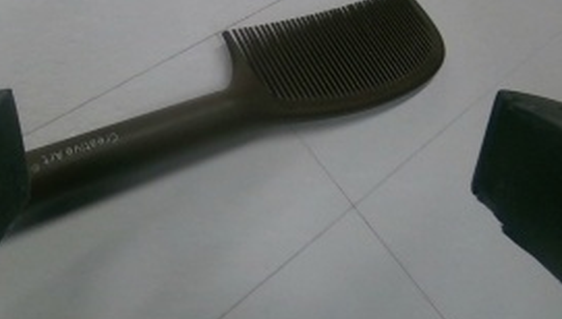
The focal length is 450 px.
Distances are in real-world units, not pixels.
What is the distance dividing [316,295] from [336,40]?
0.110 meters

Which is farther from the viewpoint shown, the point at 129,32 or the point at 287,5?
the point at 287,5

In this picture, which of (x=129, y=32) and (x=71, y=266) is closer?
(x=71, y=266)

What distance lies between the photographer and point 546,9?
0.262 meters

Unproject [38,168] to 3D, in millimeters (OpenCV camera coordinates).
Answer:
(-76, 3, 133)

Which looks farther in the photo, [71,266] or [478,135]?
[478,135]

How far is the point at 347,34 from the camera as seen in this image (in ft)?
0.685

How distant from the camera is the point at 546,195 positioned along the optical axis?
8.0 centimetres

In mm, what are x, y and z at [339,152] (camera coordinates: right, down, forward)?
(23, -3, 191)

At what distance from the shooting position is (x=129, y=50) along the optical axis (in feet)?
0.580

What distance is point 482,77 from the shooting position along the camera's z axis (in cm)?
23.0

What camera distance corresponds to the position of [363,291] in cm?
17.5

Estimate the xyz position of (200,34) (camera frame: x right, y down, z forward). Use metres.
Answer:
(-0.035, -0.054, 0.190)

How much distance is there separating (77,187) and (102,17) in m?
0.078

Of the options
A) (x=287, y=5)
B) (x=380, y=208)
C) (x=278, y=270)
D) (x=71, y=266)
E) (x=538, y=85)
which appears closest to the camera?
(x=71, y=266)

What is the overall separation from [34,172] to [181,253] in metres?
0.057

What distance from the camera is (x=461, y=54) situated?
231mm

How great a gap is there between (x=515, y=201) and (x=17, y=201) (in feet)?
0.299

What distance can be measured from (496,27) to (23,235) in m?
0.241

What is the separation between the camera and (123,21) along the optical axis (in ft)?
0.590

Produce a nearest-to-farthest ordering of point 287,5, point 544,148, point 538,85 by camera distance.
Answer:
point 544,148
point 287,5
point 538,85

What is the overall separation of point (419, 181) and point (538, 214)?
118 mm

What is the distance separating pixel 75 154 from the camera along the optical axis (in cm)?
13.9
